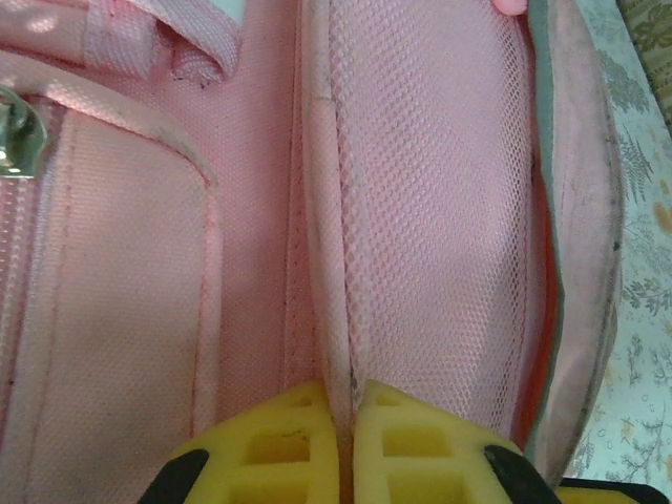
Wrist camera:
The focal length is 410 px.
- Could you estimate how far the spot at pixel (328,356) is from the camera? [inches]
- It's 2.9 inches away.
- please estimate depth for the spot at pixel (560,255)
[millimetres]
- Looks like 123 millimetres.
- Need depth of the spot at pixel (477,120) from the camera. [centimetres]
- Estimated at 11.1 centimetres.
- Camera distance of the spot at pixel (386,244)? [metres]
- About 0.087 metres from the camera.
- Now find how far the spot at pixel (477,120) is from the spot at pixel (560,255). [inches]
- That's roughly 1.9 inches.
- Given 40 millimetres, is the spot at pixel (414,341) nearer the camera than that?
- No
